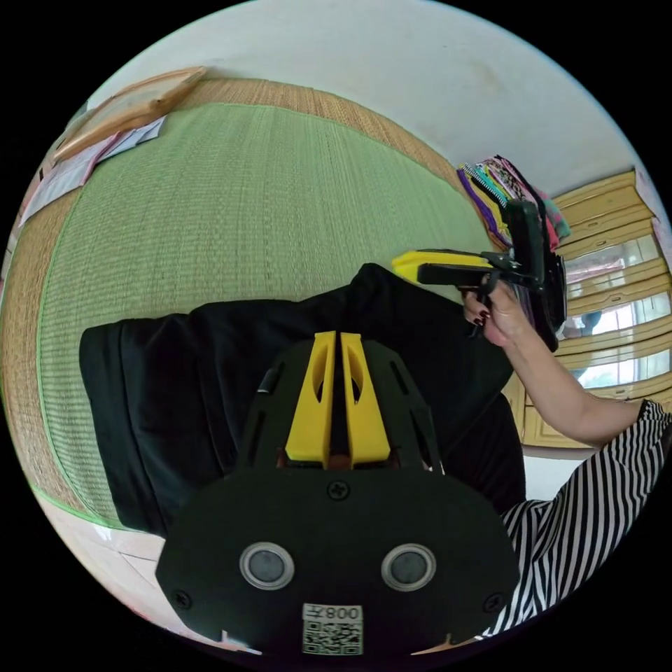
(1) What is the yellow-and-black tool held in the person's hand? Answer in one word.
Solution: Gripper
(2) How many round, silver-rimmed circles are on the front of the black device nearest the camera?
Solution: There are two round, silver-rimmed circles.
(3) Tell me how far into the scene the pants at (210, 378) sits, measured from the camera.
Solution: ~180 millimeters
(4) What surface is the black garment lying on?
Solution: It is lying on a green woven mat with a tan border.
